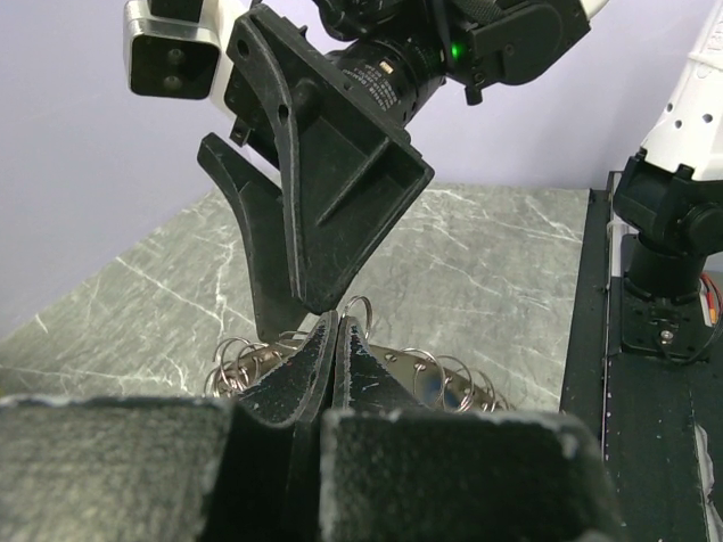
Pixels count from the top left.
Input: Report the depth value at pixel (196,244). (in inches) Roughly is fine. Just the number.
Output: 29
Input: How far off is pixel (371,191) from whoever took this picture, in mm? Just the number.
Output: 188
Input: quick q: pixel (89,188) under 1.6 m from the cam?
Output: yes
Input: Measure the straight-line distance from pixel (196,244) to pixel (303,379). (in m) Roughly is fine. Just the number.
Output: 0.71
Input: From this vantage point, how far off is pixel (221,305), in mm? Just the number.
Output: 591
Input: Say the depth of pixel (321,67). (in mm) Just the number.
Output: 180
